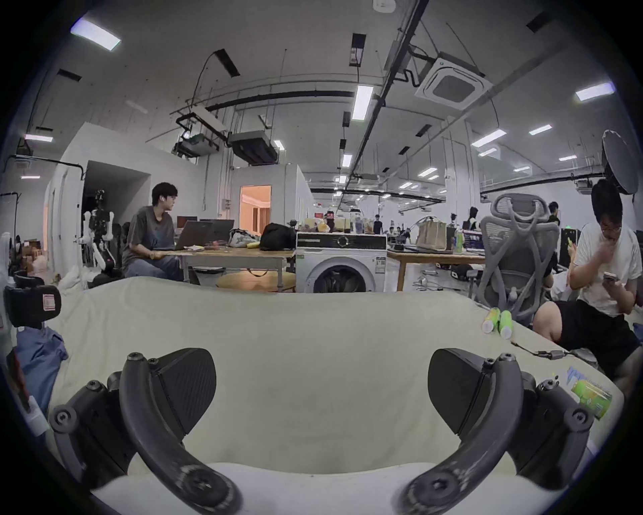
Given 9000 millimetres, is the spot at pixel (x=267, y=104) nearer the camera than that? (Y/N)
Y

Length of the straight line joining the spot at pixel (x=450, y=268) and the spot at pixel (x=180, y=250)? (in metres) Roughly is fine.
~5.00 metres

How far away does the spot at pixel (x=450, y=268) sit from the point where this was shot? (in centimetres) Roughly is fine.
~394 centimetres

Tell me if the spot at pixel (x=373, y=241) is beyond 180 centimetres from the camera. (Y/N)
N

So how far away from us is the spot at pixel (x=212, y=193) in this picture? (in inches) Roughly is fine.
~204 inches

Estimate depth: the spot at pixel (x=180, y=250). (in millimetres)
~995 millimetres

